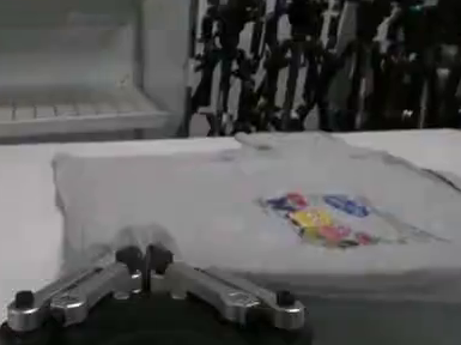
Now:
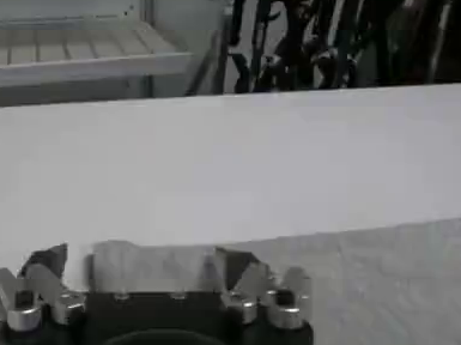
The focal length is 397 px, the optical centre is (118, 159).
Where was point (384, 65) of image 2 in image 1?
[326, 120]
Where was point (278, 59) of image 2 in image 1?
[236, 116]
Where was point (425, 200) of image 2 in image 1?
[265, 189]
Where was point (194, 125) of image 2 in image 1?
[154, 154]
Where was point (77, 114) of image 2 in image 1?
[86, 148]
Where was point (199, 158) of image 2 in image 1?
[153, 170]
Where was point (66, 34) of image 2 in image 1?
[76, 97]
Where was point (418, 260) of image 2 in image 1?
[246, 210]
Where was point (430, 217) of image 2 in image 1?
[262, 195]
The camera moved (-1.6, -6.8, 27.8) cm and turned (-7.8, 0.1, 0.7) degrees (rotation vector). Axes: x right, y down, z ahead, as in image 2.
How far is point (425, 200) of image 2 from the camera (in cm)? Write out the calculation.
Same point in image 1: (265, 189)
Lens distortion: small
With the camera's turn undone = (265, 189) rotated by (7.8, -0.1, -0.7) degrees = (264, 133)
Parallax in x = 264 - 425 = -161 px
Pixels from centre = 264 - 118 = 146 px
Depth = (focal length × move right - pixels from centre × move ahead) / parallax = (397 × (-1.6) - 146 × 27.8) / (-161) = (-635.2 - 4058.8) / (-161) = -4694 / (-161) = 29.2 cm
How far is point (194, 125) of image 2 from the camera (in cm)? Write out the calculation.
Same point in image 1: (154, 154)
Lens distortion: small
With the camera's turn undone = (154, 154) rotated by (7.8, -0.1, -0.7) degrees = (153, 99)
Parallax in x = 153 - 194 = -41 px
Pixels from centre = 153 - 118 = 35 px
Depth = (focal length × move right - pixels from centre × move ahead) / parallax = (397 × (-1.6) - 35 × 27.8) / (-41) = (-635.2 - 973) / (-41) = -1608.2 / (-41) = 39.2 cm
